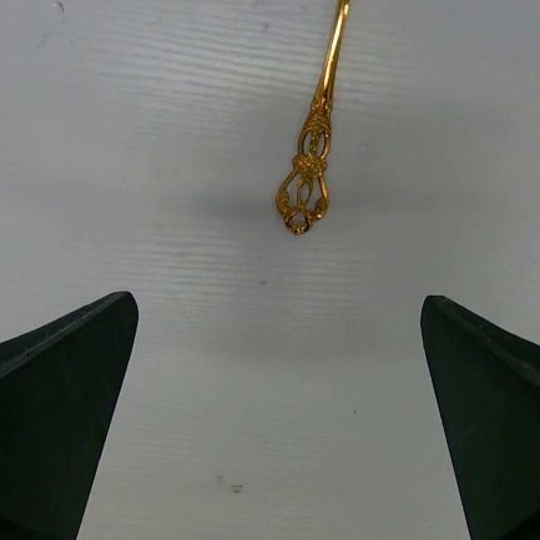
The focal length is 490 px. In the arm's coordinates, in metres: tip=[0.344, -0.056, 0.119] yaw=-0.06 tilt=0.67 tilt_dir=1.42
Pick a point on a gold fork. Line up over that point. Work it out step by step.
Gold fork: pixel (304, 185)
Spot straight below the gripper: (271, 239)
Gap right in the image ≈ 0.016 m
Gap up in the image ≈ 0.028 m
Image right, in the arm's axes = (cos(yaw), sin(yaw)) = (cos(-0.06), sin(-0.06)) = (0.998, -0.060)
Image up, in the arm's axes = (-sin(yaw), cos(yaw)) = (0.060, 0.998)
Move = gap right × image right + gap up × image up = 0.016 × (0.998, -0.060) + 0.028 × (0.060, 0.998) = (0.018, 0.027) m
Goal = tip + move = (0.344, -0.056) + (0.018, 0.027) = (0.362, -0.029) m
Distance to move = √(0.018² + 0.027²) = 0.032 m
Lined up before the move (within 0.02 m)? 0.032 ≥ 0.02, so no
